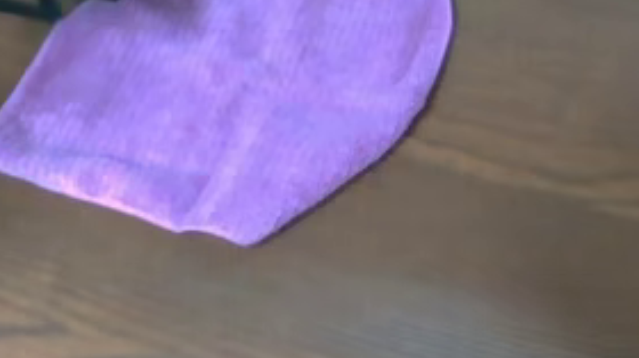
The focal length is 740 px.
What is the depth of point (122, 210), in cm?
49.8
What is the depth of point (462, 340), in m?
0.460
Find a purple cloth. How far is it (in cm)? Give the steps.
Location: (220, 92)
Endpoints: (53, 32), (408, 126)
Apparent span = √((408 - 53)² + (126 - 32)²) = 367 px
Real span ≈ 28.6 cm
Distance = focal length × real span / apparent span = 740 × 28.6 / 367 = 57.7 cm
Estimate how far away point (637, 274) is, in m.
0.486
